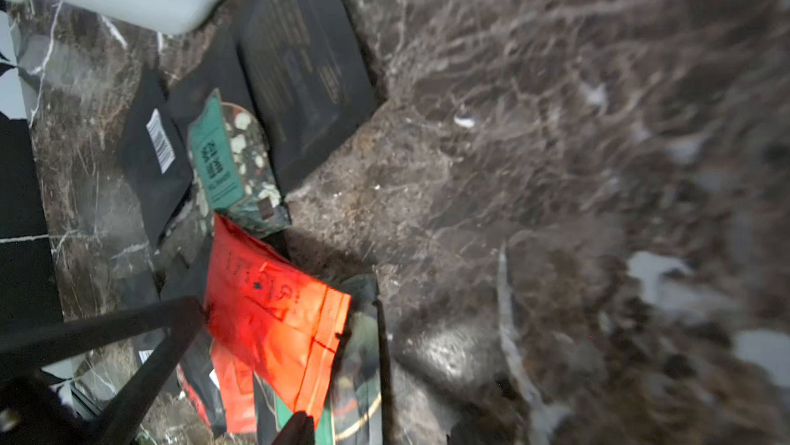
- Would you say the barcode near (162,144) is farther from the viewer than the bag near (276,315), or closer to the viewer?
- farther
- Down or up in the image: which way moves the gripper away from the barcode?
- down
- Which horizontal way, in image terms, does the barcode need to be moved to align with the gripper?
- right
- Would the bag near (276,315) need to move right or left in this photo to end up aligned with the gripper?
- right
